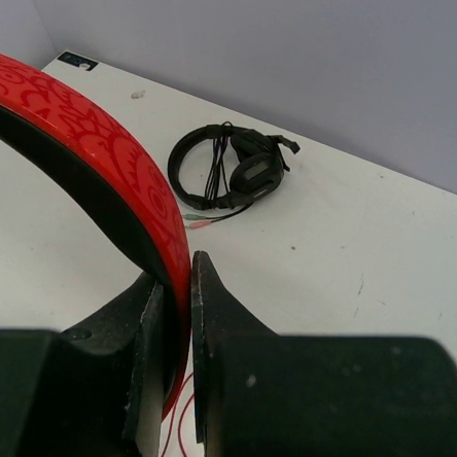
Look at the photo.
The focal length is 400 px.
measured depth of the headphones at (x=258, y=174) ... 61.9 cm
the headphones at (x=258, y=174) - width ... 19.7 cm
